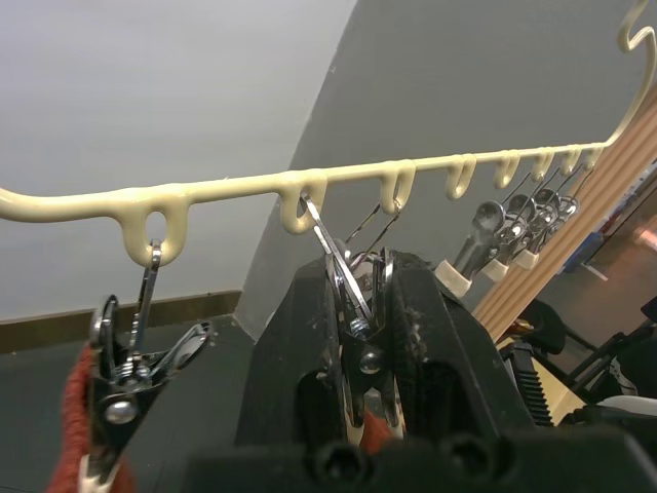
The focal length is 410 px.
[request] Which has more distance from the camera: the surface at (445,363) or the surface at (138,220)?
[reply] the surface at (138,220)
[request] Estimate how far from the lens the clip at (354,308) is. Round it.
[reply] 9 cm
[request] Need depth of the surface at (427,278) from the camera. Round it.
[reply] 8 cm
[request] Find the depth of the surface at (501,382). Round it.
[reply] 6 cm
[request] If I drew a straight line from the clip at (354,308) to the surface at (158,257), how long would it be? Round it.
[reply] 5 cm
